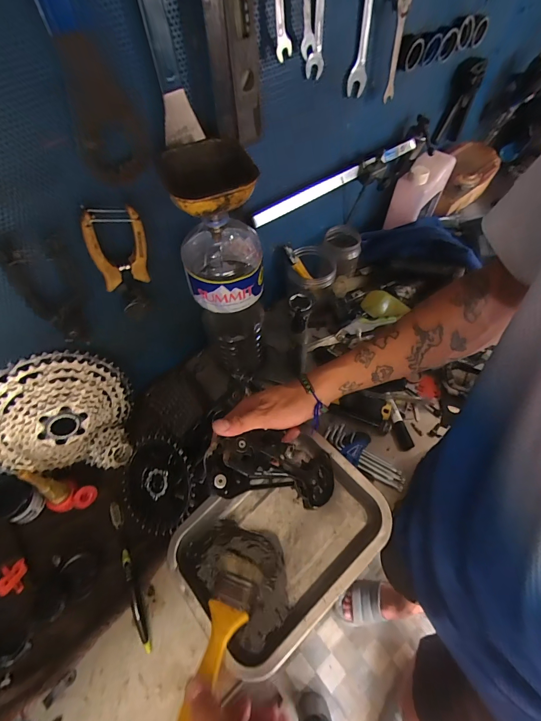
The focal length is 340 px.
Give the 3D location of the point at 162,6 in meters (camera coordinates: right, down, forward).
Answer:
(-0.095, -0.311, 0.296)

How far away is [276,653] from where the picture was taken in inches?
14.62

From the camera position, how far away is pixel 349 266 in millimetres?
673

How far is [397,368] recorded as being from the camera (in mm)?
407

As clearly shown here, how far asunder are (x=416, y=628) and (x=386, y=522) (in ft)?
3.337

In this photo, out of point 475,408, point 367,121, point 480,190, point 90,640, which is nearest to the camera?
point 475,408

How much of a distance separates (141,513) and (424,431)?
45.4 centimetres

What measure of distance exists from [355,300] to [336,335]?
9.9cm

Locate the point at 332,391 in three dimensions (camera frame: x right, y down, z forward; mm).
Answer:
(73, 37, 400)

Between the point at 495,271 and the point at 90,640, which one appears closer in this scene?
the point at 495,271

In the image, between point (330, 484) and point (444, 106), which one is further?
point (444, 106)

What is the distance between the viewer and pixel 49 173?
0.324 m

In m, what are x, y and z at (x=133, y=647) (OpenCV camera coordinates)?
(-0.167, 0.350, 0.409)

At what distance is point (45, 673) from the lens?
1.307ft

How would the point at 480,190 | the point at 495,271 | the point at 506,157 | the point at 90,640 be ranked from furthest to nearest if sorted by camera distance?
the point at 506,157 > the point at 480,190 > the point at 90,640 > the point at 495,271

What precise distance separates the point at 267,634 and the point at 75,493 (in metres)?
0.325

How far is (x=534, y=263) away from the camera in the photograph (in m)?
0.327

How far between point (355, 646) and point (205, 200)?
134.8cm

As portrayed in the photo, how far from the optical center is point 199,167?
1.192 ft

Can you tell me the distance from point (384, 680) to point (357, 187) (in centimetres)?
140.5

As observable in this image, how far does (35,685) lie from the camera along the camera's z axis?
393mm

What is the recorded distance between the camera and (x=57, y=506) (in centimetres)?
48.5
